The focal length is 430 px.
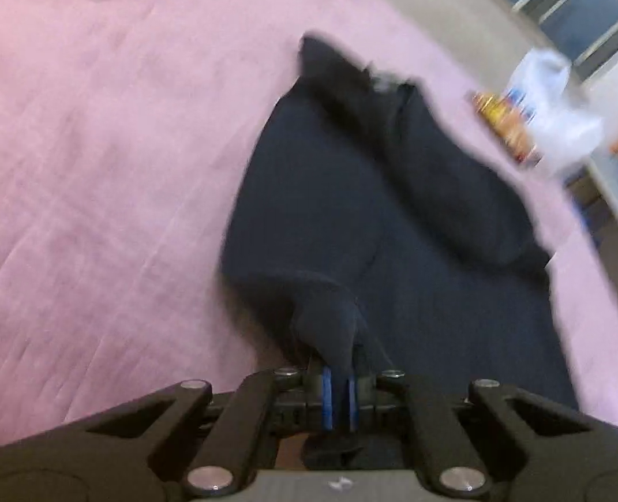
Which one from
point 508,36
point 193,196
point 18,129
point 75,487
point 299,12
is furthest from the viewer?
point 508,36

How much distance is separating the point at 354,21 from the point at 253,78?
615 mm

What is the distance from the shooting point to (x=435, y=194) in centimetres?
48.7

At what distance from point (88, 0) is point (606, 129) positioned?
278.8cm

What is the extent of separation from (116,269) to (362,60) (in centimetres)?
68.1

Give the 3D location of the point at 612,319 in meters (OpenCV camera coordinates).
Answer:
(0.772, 0.181, 0.888)

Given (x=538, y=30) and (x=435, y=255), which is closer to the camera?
(x=435, y=255)

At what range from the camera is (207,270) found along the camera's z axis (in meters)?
0.268

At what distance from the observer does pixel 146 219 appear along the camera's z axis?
0.852 feet

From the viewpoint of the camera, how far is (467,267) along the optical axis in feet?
1.584

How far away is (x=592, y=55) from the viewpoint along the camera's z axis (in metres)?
1.963

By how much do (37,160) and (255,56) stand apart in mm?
341

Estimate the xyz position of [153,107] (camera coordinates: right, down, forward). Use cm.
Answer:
(-13.0, -11.8, 32.5)

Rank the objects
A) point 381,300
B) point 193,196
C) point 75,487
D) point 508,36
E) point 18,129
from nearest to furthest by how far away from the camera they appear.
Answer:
1. point 75,487
2. point 18,129
3. point 193,196
4. point 381,300
5. point 508,36

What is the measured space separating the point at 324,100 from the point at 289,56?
0.143 metres

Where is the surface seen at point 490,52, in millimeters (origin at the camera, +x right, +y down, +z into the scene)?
(995, -1102, 2042)

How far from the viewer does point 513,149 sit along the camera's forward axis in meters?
1.051

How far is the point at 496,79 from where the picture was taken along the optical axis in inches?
83.60

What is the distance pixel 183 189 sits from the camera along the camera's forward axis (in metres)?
0.295

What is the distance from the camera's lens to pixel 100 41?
32.8cm

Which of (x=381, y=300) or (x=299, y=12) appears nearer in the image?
(x=381, y=300)

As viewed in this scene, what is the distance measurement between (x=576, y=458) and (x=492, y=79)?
2504 mm

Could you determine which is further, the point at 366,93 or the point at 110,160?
the point at 366,93
